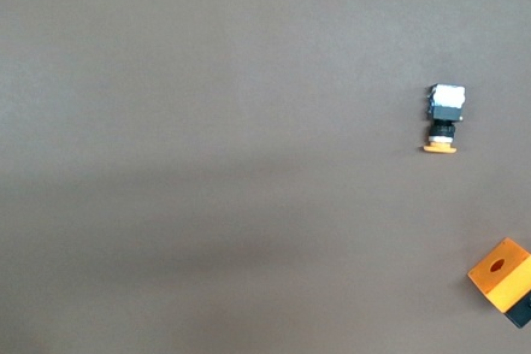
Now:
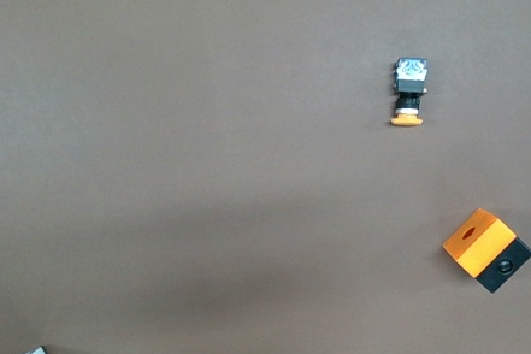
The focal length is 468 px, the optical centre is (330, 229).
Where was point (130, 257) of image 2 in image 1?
[144, 276]
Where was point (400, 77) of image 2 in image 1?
[436, 104]
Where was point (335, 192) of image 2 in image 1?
[360, 217]
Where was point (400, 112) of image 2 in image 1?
[433, 140]
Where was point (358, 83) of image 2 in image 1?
[390, 106]
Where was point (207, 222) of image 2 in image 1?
[226, 243]
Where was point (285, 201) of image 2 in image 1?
[309, 225]
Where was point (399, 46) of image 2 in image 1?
[434, 69]
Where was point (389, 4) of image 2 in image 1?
[428, 25]
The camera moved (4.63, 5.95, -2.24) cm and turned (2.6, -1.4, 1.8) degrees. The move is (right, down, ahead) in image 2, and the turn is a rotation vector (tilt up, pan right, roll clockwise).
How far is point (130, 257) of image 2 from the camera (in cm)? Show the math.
In image 1: (144, 276)
Lens distortion: small
With the camera's turn undone = (144, 276) rotated by (-2.6, 1.4, -1.8) degrees = (158, 303)
Disparity in y = 303 - 257 = 46 px
Pixels from centre = 303 - 229 = 74 px
Depth = (focal length × move down - pixels from centre × move ahead) / disparity = (468 × 5.95 - 74 × (-2.24)) / 46 = (2784.6 - (-165.76)) / 46 = 2950.36 / 46 = 64.1 cm
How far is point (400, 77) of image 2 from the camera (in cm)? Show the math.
In image 1: (436, 104)
Lens distortion: small
With the camera's turn undone = (436, 104) rotated by (-2.6, 1.4, -1.8) degrees = (443, 122)
Disparity in y = 122 - 77 = 45 px
Pixels from centre = 122 - 229 = -107 px
Depth = (focal length × move down - pixels from centre × move ahead) / disparity = (468 × 5.95 - (-107) × (-2.24)) / 45 = (2784.6 - 239.68) / 45 = 2544.92 / 45 = 56.6 cm
